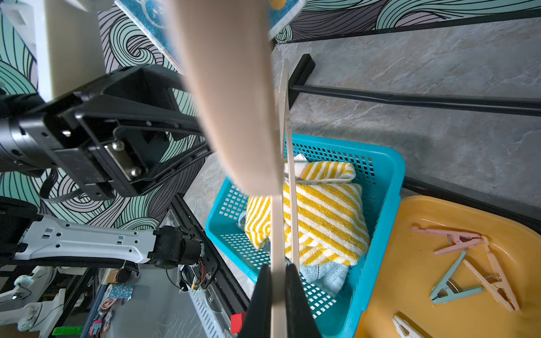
Comparing how far the spot at pixel [150, 299] and the spot at pixel [94, 304] are from the camera, the nearer is the spot at pixel [150, 299].
The spot at pixel [94, 304] lies at a distance from the spot at pixel [332, 118] of about 41.0 inches.
From the lens, the spot at pixel [334, 157] is about 14.3 inches away.
The estimated distance from the spot at pixel [179, 86] to the spot at pixel [334, 157] is 11.2 inches.
Between the spot at pixel [179, 86] and the spot at pixel [322, 57], the one closer to the camera is the spot at pixel [179, 86].
Comparing the spot at pixel [332, 118] with the spot at pixel [426, 196], the object at greater depth is the spot at pixel [332, 118].
The straight-line distance between the spot at pixel [150, 299] and the spot at pixel [426, 196] is 31.1 inches.
